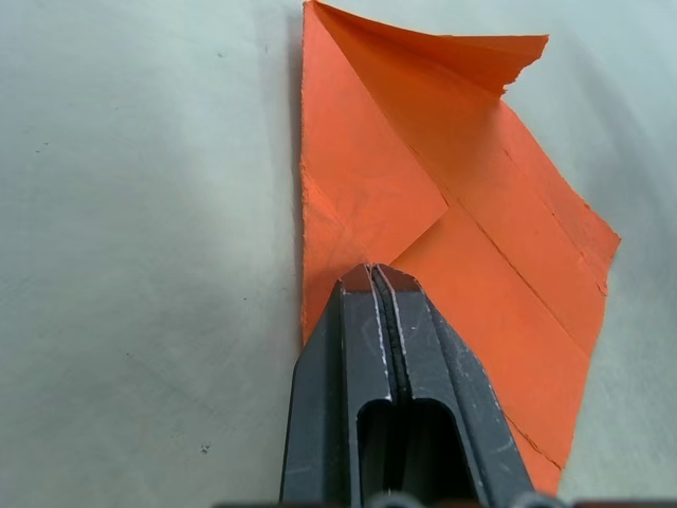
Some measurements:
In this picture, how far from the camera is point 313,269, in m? 0.100
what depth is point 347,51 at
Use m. 0.128
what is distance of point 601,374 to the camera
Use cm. 14.1
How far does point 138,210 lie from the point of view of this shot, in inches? 3.4
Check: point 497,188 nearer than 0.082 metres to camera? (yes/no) no
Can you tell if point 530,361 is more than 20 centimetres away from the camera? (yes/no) no
